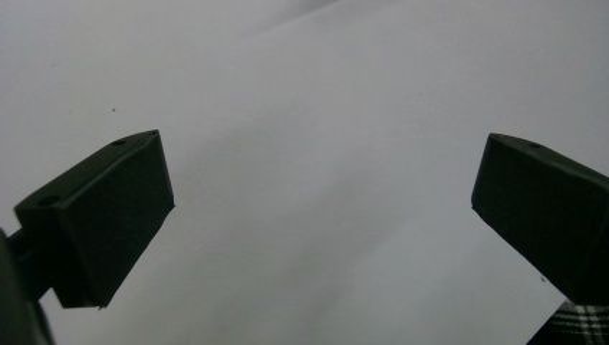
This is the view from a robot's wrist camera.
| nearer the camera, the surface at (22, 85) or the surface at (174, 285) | surface at (174, 285) |
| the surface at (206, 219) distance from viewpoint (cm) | 17.4 |
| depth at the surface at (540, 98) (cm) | 23.2 |
